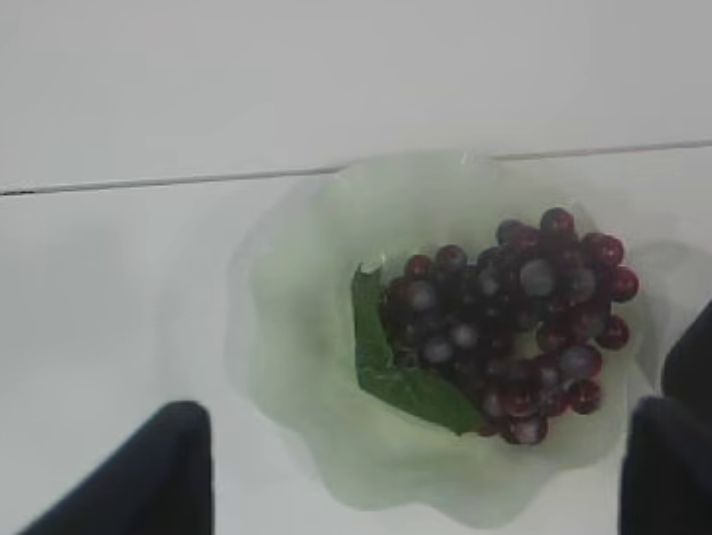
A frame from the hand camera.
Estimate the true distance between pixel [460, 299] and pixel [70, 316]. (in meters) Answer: The Euclidean distance from pixel [460, 299] to pixel [70, 316] measures 0.237 metres.
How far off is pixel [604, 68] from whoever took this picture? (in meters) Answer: The image puts pixel [604, 68] at a depth of 0.670 metres.
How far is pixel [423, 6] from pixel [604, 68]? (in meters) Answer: Going straight from pixel [423, 6] to pixel [604, 68] covers 0.138 metres.
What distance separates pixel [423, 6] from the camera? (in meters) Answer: Measured from the camera, pixel [423, 6] is 0.695 metres away.
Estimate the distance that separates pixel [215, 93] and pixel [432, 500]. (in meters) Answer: The direct distance between pixel [215, 93] and pixel [432, 500] works out to 0.322 metres.
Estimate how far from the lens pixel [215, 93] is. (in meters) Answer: The distance from the camera to pixel [215, 93] is 0.666 metres.
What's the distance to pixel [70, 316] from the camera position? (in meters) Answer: From the look of it, pixel [70, 316] is 0.600 metres from the camera.
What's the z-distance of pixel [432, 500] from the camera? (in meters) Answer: Looking through the camera, pixel [432, 500] is about 0.493 metres away.
